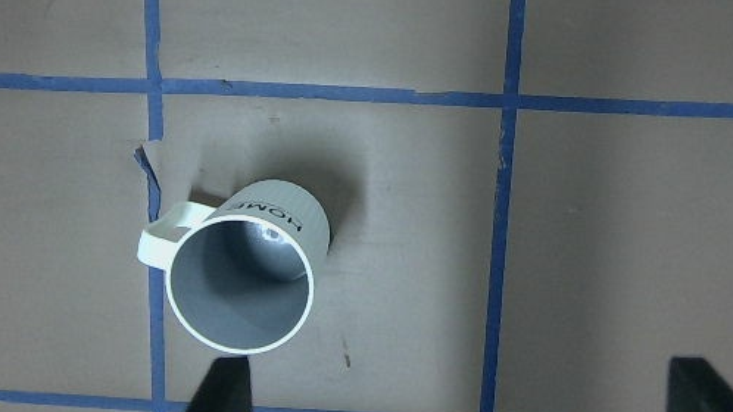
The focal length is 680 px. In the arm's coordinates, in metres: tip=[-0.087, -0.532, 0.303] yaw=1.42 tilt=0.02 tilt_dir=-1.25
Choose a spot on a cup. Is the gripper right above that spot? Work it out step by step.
Cup: at (242, 259)
Spot straight below the gripper: (431, 157)
Gap right in the picture ≈ -0.134 m
Gap up in the picture ≈ -0.069 m
Picture right, in the arm's axes = (cos(yaw), sin(yaw)) = (cos(1.42), sin(1.42)) = (0.150, 0.989)
Picture up, in the arm's axes = (-sin(yaw), cos(yaw)) = (-0.989, 0.150)
Move = gap right * picture right + gap up * picture up = -0.134 * (0.150, 0.989) + (-0.069) * (-0.989, 0.150) = (0.048, -0.143) m
New position = tip + move = (-0.087, -0.532) + (0.048, -0.143) = (-0.039, -0.675) m
Length of the move = sqrt(0.048^2 + (-0.143)^2) = 0.151 m
Lined up (within 0.02 m)? 0.151 >= 0.02, so no
